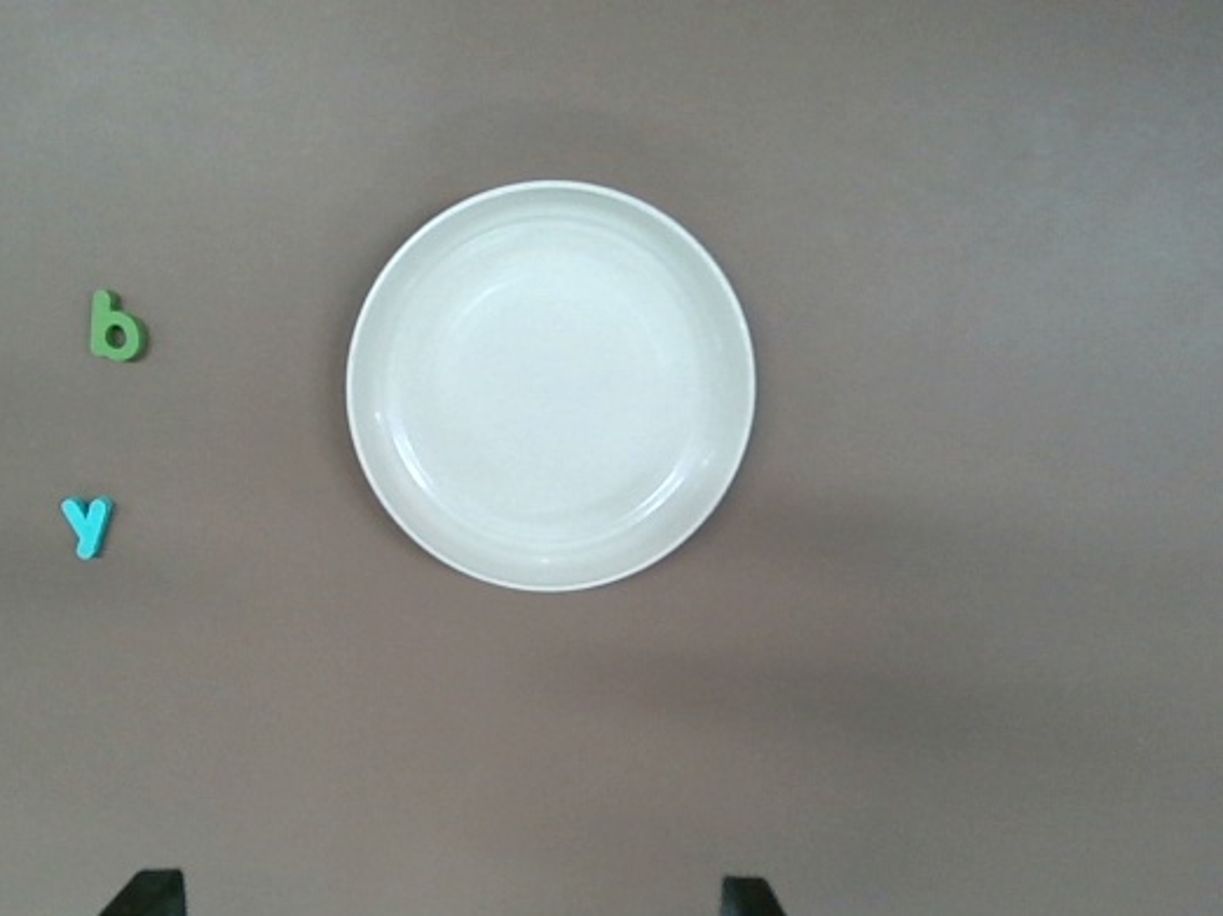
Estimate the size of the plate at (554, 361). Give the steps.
Physical size ≈ 19.8 cm
Edges: (550, 181), (550, 589)
Size in the image = 589 - 181 = 408 px
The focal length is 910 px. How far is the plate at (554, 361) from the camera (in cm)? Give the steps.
Distance = focal length · physical size / size in the image = 910 · 19.8 / 408 = 44.2 cm
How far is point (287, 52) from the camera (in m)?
0.416
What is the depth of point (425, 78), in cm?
42.0
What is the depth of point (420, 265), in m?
0.429
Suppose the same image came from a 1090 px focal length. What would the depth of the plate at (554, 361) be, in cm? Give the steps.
Distance = focal length · physical size / size in the image = 1090 · 19.8 / 408 = 52.9 cm
